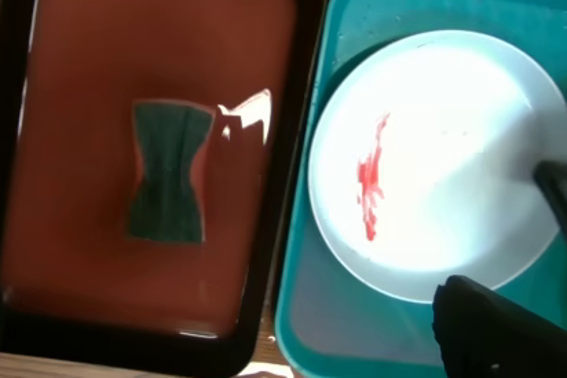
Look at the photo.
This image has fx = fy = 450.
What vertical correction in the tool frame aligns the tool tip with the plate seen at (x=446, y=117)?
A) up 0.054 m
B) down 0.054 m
B) down 0.054 m
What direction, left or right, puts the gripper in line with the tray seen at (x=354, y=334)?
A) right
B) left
A) right
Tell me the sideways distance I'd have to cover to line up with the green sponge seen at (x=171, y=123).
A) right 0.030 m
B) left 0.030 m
B) left 0.030 m
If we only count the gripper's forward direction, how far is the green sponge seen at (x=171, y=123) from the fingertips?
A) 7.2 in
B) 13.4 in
A) 7.2 in
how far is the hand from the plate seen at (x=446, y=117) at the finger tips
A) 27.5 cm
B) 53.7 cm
A) 27.5 cm
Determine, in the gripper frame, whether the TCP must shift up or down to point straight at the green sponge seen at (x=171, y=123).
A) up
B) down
B) down
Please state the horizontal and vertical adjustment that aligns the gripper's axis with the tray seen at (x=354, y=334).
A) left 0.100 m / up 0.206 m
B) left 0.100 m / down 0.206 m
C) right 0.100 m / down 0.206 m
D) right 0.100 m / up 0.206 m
C) right 0.100 m / down 0.206 m
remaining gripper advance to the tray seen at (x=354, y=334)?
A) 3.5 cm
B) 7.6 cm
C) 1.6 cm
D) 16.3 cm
D) 16.3 cm
